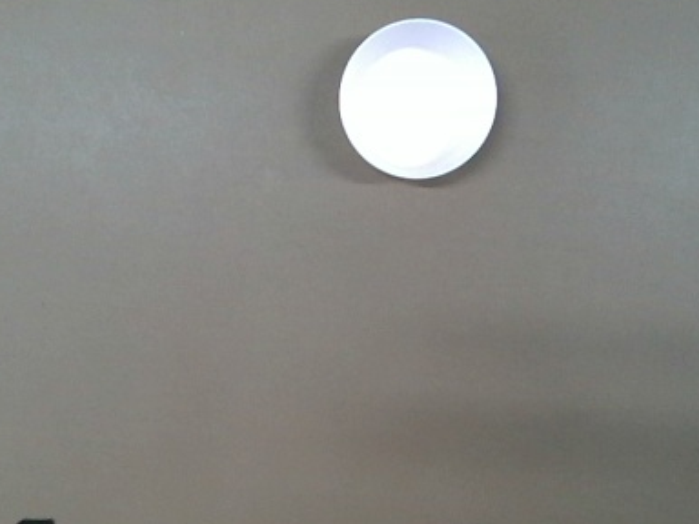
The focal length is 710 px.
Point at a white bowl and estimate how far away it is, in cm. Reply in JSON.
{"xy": [419, 88], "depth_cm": 56.9}
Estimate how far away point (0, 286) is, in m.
0.608
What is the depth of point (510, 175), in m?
0.585
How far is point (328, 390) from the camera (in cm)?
60.9
